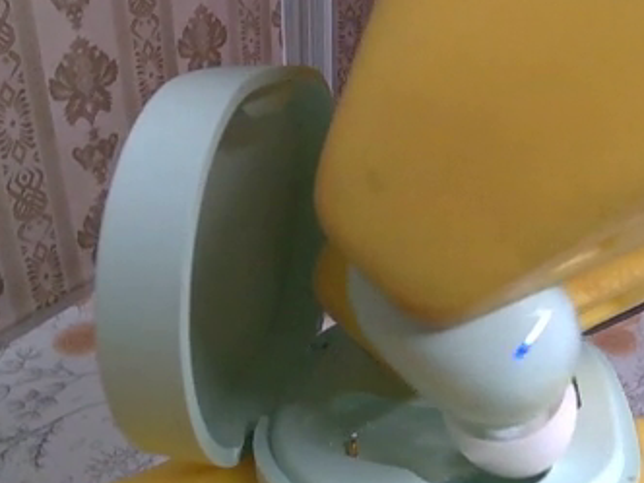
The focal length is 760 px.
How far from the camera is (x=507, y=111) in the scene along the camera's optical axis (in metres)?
0.047

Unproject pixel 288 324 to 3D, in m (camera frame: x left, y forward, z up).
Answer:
(0.004, 0.102, -0.011)

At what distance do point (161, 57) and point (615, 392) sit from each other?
67.5 cm

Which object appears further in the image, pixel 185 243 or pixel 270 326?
pixel 270 326

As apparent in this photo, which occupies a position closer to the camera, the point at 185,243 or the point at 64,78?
the point at 185,243

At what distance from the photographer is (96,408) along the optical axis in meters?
0.541

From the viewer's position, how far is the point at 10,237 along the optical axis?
2.067 feet

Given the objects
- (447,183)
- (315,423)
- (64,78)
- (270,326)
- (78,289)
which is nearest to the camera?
(447,183)

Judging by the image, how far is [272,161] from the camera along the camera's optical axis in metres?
0.095

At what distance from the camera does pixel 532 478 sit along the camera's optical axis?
0.069m

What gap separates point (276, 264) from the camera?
0.331 ft

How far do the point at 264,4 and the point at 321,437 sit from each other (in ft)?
2.561

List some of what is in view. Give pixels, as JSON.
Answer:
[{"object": "lid", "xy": [200, 270]}]

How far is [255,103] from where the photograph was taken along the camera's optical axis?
8.0cm

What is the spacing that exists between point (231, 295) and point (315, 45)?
789 mm

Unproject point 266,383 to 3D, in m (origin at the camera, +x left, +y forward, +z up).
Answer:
(0.006, 0.090, -0.016)

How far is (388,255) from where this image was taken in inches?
2.13
